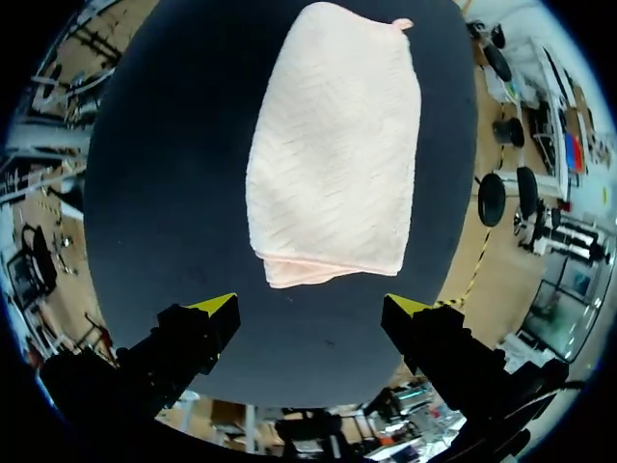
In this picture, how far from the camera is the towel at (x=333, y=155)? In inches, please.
8.5 in
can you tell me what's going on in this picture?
two black grippers with yellow tips are reaching over a dark table with a pale folded cloth on it, in a cluttered workshop-like room.
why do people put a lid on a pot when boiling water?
it traps the heat so the water boils faster.
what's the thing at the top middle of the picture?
it's a pale, folded towel with a small loop at one corner.
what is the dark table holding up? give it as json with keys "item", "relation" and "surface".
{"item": "folded towel", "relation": "on", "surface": "dark table"}
